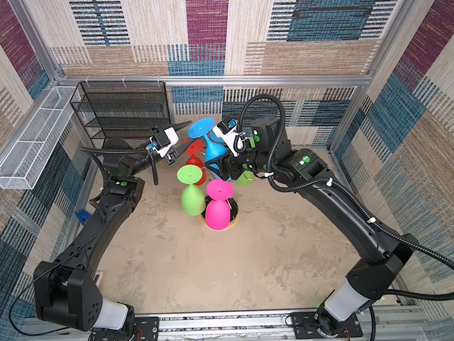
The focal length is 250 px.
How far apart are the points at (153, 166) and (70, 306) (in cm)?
31.8
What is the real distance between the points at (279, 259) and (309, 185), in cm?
51.4
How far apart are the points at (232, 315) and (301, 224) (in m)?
0.424
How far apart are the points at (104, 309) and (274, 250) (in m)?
0.602
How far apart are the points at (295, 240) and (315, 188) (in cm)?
52.4
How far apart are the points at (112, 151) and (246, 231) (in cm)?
62.4
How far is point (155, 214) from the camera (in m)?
1.008
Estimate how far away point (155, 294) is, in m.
0.817
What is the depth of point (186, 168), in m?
0.756
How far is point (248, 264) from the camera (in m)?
0.874
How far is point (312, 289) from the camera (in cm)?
82.2
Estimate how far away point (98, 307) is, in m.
0.468
